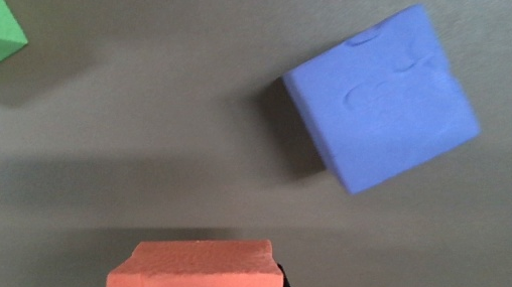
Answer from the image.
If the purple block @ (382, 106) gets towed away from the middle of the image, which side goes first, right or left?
Right.
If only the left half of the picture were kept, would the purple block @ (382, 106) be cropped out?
Yes.
